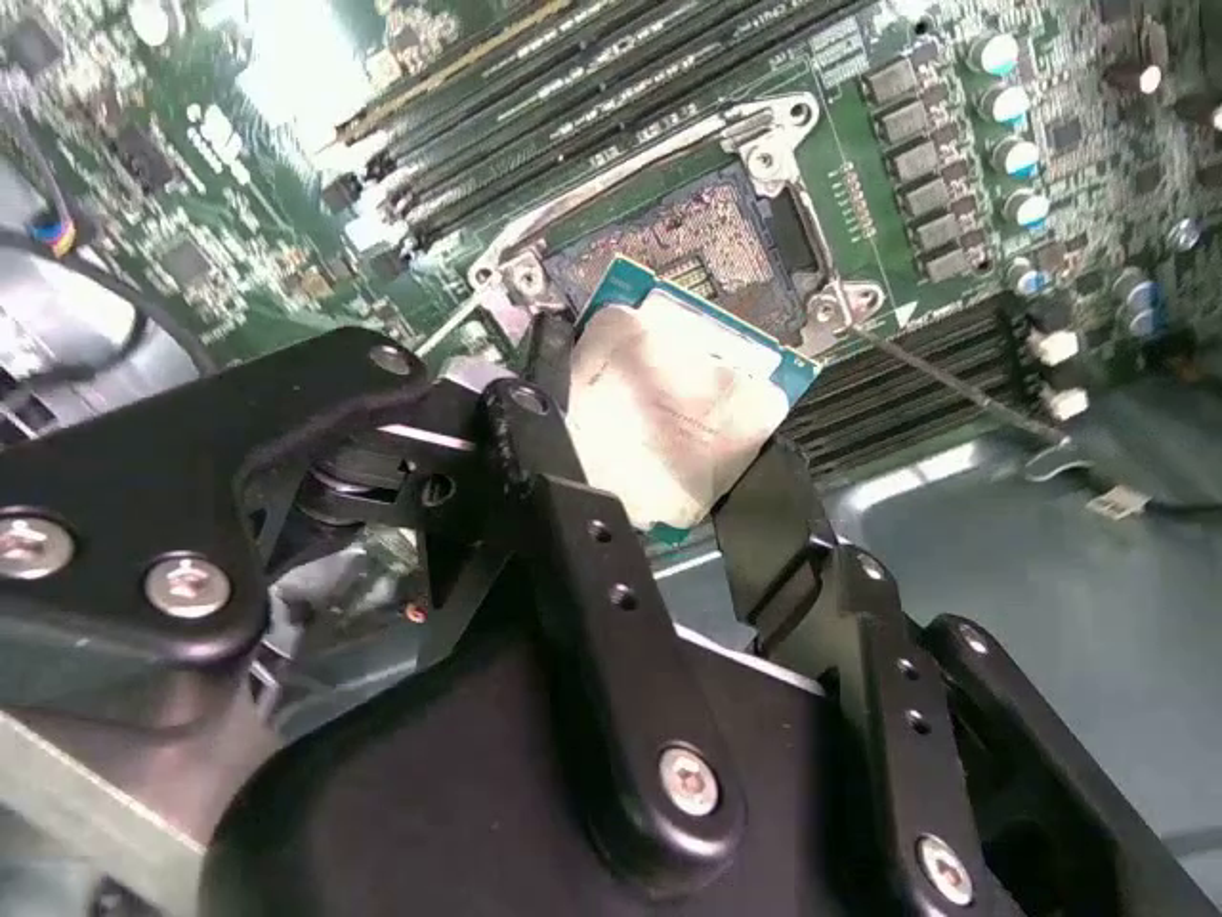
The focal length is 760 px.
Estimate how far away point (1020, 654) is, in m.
0.19
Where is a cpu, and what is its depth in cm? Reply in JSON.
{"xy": [673, 405], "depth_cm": 14.8}
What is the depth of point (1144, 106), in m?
0.19
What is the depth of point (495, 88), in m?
0.19
